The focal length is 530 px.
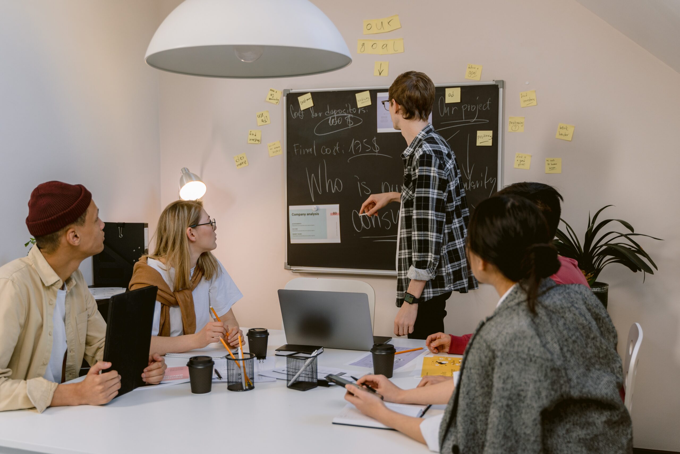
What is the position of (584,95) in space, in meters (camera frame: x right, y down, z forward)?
(1.29, -0.69, 2.80)

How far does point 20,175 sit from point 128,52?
3.77ft

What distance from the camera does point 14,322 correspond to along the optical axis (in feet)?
4.52

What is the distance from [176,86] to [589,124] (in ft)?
8.33

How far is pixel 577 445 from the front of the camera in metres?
0.91

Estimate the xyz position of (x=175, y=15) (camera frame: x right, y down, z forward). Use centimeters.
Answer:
(-43, -55, 138)

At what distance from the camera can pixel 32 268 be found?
4.92ft

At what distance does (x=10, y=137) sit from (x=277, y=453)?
2157mm

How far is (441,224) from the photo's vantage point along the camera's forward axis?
6.63 feet

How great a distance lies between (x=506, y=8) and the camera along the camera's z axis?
290 centimetres

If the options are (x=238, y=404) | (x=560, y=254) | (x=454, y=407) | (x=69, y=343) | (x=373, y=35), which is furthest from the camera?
(x=373, y=35)

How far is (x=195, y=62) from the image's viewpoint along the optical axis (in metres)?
1.62

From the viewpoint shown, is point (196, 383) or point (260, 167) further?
point (260, 167)

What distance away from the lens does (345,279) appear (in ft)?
8.25

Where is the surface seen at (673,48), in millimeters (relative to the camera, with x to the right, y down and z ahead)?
(1504, -806, 2400)

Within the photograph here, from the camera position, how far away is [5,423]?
3.95 feet

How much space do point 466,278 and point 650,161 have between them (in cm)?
136

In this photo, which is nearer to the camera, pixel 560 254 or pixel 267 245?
pixel 560 254

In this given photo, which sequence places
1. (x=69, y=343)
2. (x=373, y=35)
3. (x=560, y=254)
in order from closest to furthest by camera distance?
(x=69, y=343)
(x=560, y=254)
(x=373, y=35)

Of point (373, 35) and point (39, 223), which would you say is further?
point (373, 35)

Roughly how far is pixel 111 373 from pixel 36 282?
0.38 meters

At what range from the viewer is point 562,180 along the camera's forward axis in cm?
286

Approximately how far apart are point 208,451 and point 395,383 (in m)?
0.59
